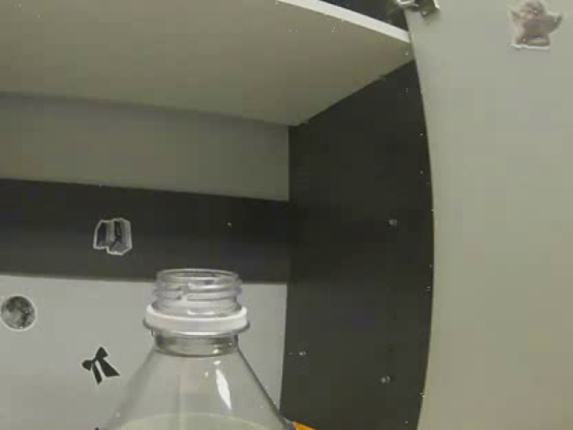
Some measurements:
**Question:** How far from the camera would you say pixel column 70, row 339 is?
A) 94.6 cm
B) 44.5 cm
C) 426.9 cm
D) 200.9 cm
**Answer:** B) 44.5 cm

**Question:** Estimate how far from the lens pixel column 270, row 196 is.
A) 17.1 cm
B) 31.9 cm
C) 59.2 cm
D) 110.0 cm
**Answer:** C) 59.2 cm

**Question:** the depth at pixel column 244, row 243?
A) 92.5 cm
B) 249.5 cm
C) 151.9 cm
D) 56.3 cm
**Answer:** D) 56.3 cm

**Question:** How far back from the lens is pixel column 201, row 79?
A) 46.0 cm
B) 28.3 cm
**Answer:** A) 46.0 cm

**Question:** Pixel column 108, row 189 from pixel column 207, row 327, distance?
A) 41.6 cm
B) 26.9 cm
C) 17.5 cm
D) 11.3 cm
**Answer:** A) 41.6 cm

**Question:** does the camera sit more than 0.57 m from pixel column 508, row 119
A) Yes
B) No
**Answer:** B) No

